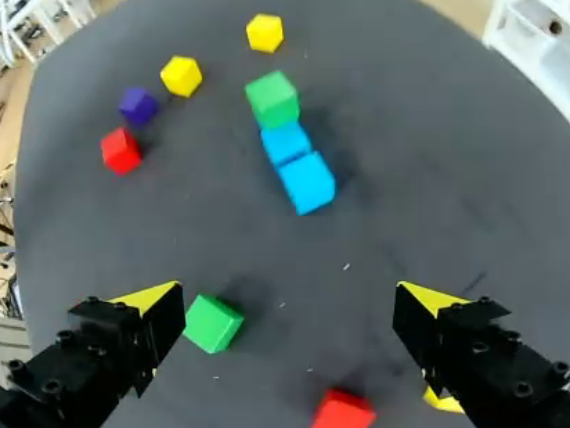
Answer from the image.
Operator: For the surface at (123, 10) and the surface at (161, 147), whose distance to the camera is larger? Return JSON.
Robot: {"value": "surface at (123, 10)"}
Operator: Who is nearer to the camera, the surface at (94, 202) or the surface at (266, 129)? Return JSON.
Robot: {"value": "surface at (266, 129)"}
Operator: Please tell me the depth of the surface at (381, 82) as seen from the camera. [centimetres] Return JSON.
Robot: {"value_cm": 26.5}
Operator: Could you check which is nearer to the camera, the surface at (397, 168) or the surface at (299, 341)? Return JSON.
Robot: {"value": "surface at (299, 341)"}
